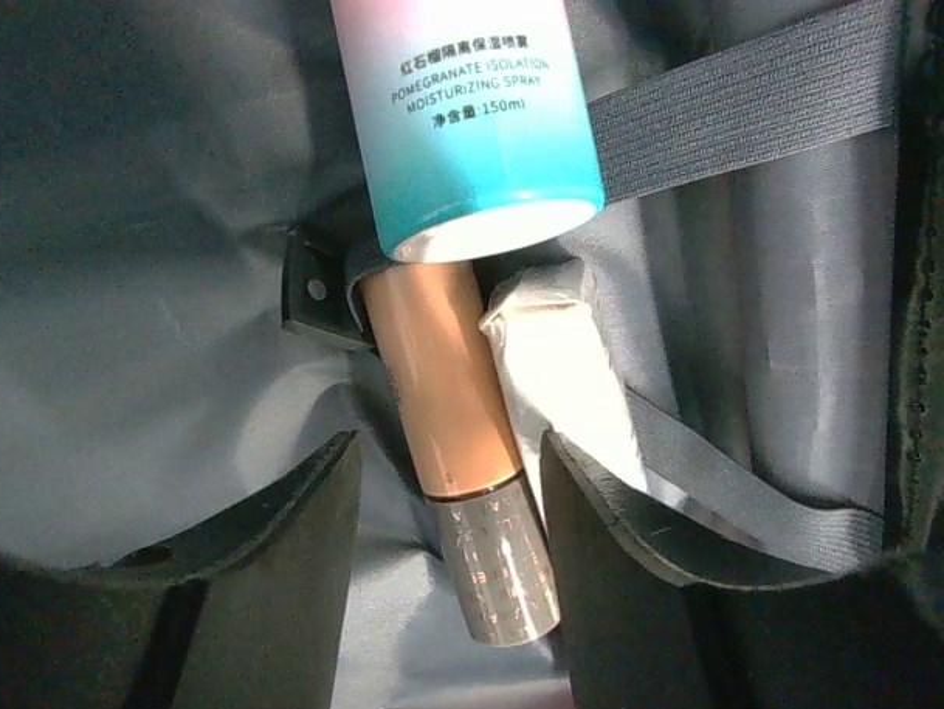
Prompt: In the camera image, which side of the white packet at (566, 366) is the hand on: right or left?
Response: Left.

Prompt: Looking at this image, which object is closer to the gripper's fingertips: the copper-brown tube at (448, 405) or the teal-pink spray bottle at (473, 118)?
Response: The copper-brown tube.

Prompt: can you tell me if the teal-pink spray bottle at (473, 118) is down or up from the white packet at (566, 366) in the picture?
Response: Up.

Prompt: The white packet at (566, 366) is the target. Does the teal-pink spray bottle at (473, 118) need to go farther from the camera or closer to it to reach it? Answer with one word.
Response: Farther.

